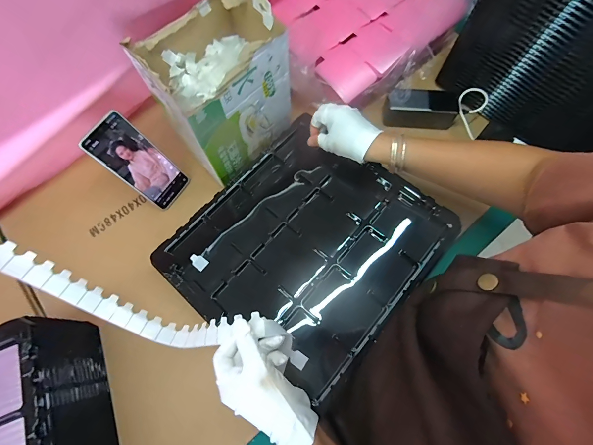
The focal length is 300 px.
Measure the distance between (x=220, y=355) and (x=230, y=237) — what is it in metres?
0.20

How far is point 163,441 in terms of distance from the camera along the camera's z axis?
45.0cm

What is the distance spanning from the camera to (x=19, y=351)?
1.204 feet

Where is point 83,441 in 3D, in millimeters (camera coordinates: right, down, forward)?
(-267, 274, 378)

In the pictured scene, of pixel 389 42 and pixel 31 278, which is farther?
pixel 389 42

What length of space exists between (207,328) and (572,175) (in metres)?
0.44

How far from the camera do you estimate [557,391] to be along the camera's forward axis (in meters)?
0.21

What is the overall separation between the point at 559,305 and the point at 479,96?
516 millimetres

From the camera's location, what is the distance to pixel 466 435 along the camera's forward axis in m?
0.23

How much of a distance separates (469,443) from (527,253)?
16.7 cm

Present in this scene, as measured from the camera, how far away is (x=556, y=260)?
0.820ft

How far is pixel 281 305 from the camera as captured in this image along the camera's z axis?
0.45 metres

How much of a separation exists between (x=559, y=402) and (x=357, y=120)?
0.41m

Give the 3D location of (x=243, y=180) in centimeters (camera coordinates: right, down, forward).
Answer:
(-9.3, -7.5, 53.5)

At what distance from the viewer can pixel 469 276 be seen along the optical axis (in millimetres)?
298

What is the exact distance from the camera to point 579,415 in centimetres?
19.4

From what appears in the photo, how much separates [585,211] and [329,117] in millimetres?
334

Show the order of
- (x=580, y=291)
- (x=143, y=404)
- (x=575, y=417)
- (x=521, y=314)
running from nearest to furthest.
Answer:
(x=575, y=417) < (x=580, y=291) < (x=521, y=314) < (x=143, y=404)

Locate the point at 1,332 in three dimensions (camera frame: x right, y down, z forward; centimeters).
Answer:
(-36.5, 13.5, 37.3)

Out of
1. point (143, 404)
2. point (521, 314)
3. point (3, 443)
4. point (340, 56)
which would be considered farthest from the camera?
point (340, 56)

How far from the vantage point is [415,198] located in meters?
0.50

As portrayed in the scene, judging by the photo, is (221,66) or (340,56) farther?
(340,56)

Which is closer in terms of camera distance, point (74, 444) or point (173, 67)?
point (74, 444)
